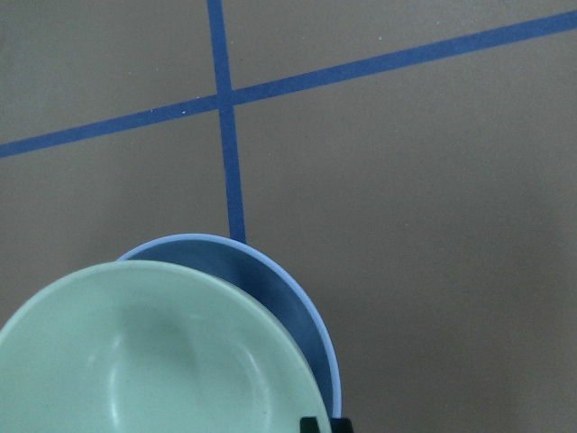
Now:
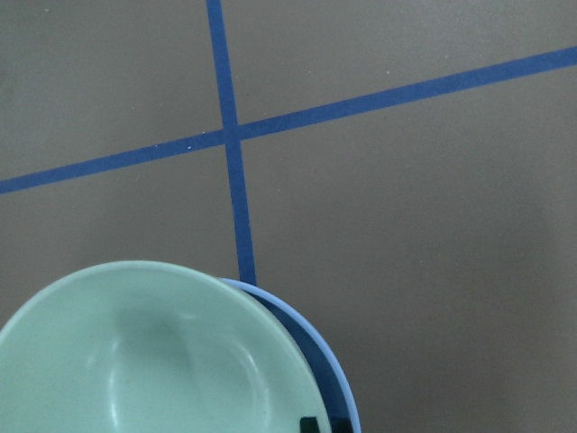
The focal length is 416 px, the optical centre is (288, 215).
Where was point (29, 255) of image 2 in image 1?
[27, 217]
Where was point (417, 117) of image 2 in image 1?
[408, 83]
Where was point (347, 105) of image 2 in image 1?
[339, 70]
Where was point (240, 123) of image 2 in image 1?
[234, 88]
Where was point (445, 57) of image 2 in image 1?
[437, 23]
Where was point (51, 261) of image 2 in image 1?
[49, 222]
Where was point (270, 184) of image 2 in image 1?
[262, 148]
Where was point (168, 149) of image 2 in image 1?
[163, 114]
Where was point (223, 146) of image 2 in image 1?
[216, 111]
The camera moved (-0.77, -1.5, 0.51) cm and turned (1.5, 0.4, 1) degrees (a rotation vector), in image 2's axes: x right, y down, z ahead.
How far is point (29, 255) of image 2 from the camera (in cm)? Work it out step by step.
Match in image 1: (27, 217)
Lens distortion: small
Corrected for the turn = (27, 217) rotated by (-1.5, -0.4, -1) degrees = (23, 233)
Disparity in y = 233 - 255 = -22 px
Pixels from centre = 233 - 215 = 18 px
Depth = (focal length × move down - pixels from centre × move ahead) / disparity = (416 × (-1.5) - 18 × 0.51) / (-22) = (-624 - 9.18) / (-22) = -633.18 / (-22) = 28.8 cm
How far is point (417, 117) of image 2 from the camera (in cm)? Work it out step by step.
Match in image 1: (408, 83)
Lens distortion: small
Corrected for the turn = (408, 83) rotated by (-1.5, -0.4, -1) degrees = (402, 93)
Disparity in y = 93 - 117 = -24 px
Pixels from centre = 93 - 215 = -122 px
Depth = (focal length × move down - pixels from centre × move ahead) / disparity = (416 × (-1.5) - (-122) × 0.51) / (-24) = (-624 - (-62.22)) / (-24) = -561.78 / (-24) = 23.4 cm
